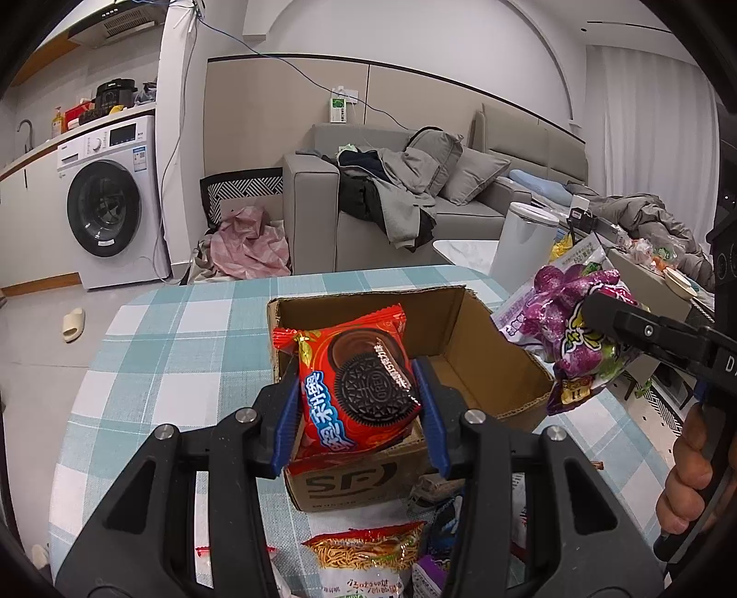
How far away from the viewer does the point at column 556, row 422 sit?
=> roughly 26.0 cm
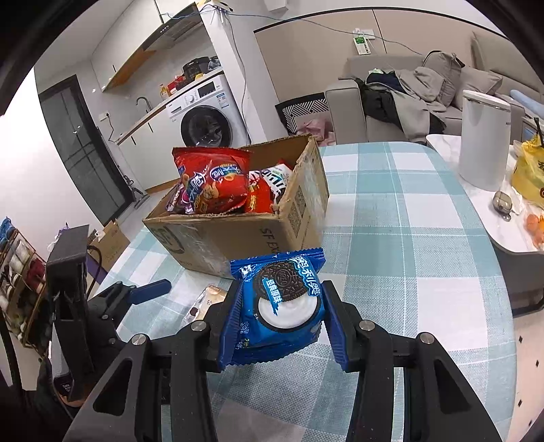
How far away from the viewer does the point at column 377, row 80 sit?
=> roughly 100.3 cm
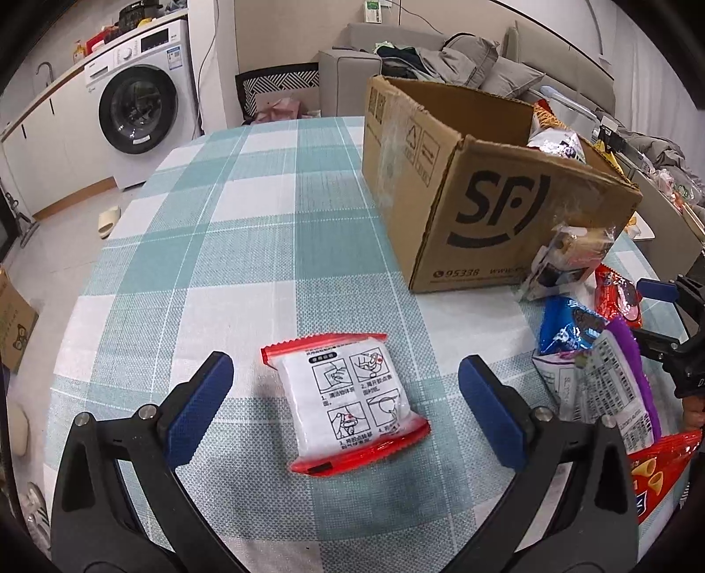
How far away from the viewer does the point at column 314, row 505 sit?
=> roughly 9.6 cm
